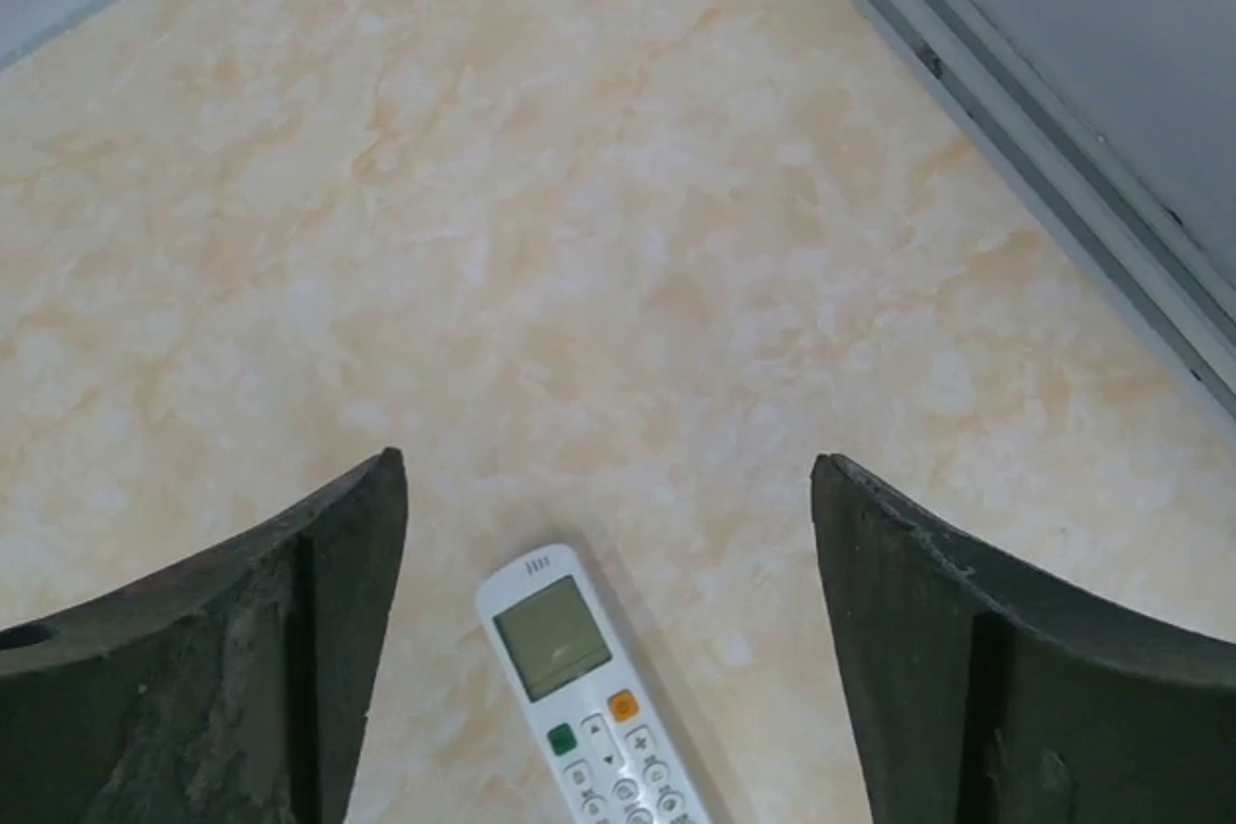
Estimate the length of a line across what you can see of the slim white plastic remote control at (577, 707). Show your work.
Physical size ≈ 4.4 cm
Edge pixels: (533, 730), (638, 678)
Size in the image = √((638 − 533)² + (730 − 678)²) = 117 px
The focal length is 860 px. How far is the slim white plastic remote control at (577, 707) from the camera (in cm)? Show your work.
Distance from the camera = focal length × physical size / size in the image = 860 × 4.4 / 117 = 32.3 cm
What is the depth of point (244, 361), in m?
0.404
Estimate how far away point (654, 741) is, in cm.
31.5
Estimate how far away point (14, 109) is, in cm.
46.3
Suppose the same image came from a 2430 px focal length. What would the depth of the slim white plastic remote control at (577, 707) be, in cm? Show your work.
Distance from the camera = focal length × physical size / size in the image = 2430 × 4.4 / 117 = 91.4 cm
